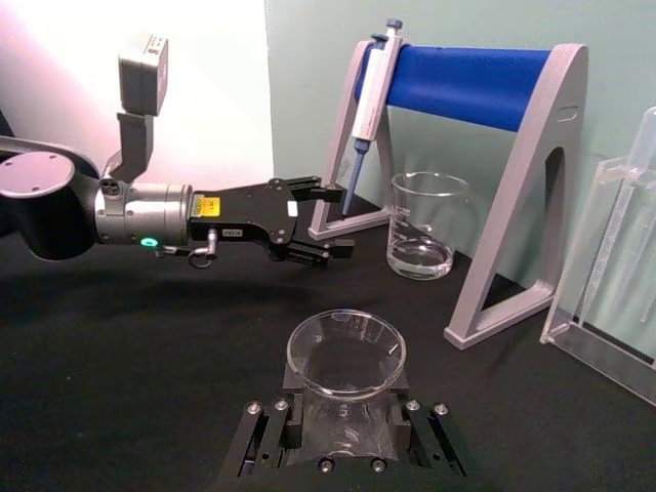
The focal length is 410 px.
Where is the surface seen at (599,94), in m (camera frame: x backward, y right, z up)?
(-0.385, 0.263, 0.146)

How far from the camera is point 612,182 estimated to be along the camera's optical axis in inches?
13.20

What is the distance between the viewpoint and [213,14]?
0.894m

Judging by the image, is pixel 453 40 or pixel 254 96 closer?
pixel 453 40

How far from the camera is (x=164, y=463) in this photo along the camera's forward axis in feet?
0.934

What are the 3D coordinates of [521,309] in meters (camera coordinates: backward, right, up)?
(-0.434, 0.211, -0.068)

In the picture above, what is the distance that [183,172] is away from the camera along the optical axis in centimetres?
103.1

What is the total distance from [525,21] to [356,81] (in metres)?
0.198

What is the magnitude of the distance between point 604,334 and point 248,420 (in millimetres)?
430

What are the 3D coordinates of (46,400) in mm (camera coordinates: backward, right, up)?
(-332, -232, -128)

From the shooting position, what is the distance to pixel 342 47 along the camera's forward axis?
719mm

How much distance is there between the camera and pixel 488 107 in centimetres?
37.5

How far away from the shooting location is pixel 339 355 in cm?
16.5

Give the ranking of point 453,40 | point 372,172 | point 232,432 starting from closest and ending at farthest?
point 232,432, point 453,40, point 372,172

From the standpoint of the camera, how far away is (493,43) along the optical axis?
0.467 meters

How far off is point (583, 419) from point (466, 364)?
0.098m

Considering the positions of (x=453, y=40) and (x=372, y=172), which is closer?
(x=453, y=40)

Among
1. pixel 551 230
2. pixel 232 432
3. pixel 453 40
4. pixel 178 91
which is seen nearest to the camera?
pixel 232 432

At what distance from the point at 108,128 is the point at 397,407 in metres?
0.988

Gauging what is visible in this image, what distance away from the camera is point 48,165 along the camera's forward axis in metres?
0.328

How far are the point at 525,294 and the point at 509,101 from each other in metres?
0.220

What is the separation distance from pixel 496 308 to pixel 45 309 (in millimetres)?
496

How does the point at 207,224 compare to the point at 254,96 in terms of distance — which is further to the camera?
the point at 254,96
